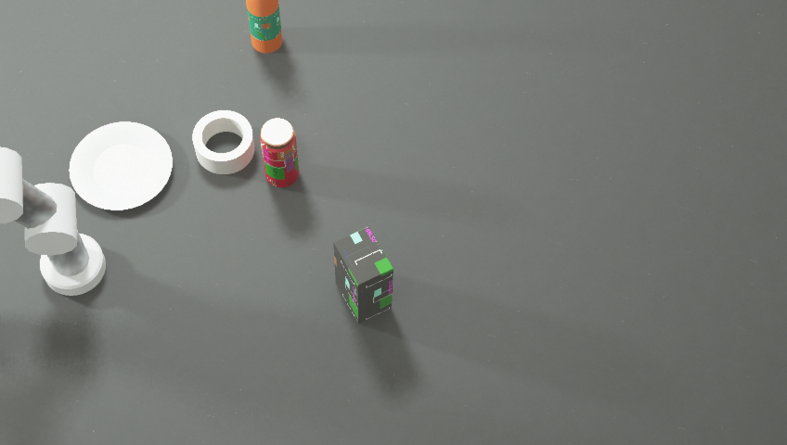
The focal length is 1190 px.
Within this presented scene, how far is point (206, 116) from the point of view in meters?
2.19

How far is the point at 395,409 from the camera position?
1987mm

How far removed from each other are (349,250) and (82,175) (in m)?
0.56

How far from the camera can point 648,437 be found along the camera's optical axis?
6.478ft

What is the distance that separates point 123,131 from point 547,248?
0.81m

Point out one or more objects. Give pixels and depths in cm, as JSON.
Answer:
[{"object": "jar", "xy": [279, 152], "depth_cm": 206.1}]

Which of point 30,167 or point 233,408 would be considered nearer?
point 233,408

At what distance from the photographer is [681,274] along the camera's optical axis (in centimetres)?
211.3

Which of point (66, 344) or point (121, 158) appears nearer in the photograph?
point (66, 344)

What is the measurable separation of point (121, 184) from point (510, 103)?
2.442 ft

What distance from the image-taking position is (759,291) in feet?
6.89

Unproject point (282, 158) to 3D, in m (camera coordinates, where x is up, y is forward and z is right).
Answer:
(0.113, 2.079, -0.193)

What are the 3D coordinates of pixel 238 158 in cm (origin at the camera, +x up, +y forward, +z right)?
(11.5, 215.6, -28.1)

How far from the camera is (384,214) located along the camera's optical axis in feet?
7.07

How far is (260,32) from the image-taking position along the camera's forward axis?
225.6cm

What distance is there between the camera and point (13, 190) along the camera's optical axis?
1781 millimetres

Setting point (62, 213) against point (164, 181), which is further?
point (164, 181)

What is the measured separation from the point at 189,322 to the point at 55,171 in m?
0.40
